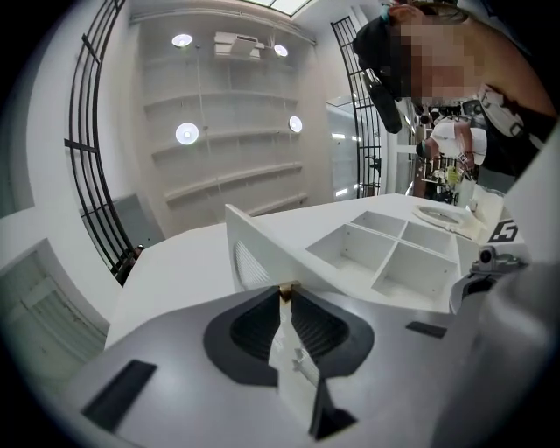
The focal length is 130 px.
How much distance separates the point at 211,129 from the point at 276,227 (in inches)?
148.09

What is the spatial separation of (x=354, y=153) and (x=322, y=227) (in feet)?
19.834

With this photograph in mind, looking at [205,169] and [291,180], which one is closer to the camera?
[205,169]

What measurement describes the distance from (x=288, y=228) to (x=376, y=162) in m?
4.411

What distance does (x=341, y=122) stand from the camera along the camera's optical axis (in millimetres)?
4432

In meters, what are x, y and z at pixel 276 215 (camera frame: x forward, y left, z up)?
(1.756, 0.087, 0.104)

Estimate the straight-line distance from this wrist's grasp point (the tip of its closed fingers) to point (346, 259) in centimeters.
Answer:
83.6

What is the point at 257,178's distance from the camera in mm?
4466

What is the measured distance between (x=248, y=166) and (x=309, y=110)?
124.92 inches

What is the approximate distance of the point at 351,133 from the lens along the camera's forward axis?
486.5 cm

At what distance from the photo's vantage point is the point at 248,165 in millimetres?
4144

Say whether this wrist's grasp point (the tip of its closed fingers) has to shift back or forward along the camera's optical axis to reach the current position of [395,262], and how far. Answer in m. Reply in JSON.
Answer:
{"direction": "forward", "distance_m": 0.434}

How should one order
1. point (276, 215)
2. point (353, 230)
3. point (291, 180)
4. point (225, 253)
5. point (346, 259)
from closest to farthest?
point (353, 230)
point (346, 259)
point (225, 253)
point (276, 215)
point (291, 180)

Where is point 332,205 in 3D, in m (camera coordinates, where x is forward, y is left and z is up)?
(1.820, -0.723, 0.262)

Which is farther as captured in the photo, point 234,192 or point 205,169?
point 234,192

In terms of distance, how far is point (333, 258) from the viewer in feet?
2.619

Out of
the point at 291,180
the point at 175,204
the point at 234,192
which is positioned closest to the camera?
the point at 175,204

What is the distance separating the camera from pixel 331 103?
12.535 feet

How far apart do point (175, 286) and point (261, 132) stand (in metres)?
4.721

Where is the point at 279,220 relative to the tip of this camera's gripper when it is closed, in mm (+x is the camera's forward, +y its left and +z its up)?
(1488, 44, 94)

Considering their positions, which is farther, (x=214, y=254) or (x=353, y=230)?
(x=214, y=254)

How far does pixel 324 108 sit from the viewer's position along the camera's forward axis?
3735 millimetres

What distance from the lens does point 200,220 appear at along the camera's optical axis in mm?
3812

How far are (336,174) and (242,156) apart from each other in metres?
3.745

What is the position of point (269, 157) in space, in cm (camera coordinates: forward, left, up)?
(442.4, 48.3, 237.9)

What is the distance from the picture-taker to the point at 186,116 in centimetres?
255.1

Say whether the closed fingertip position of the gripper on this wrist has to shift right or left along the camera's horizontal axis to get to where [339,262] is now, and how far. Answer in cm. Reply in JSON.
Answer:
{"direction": "right", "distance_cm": 35.9}
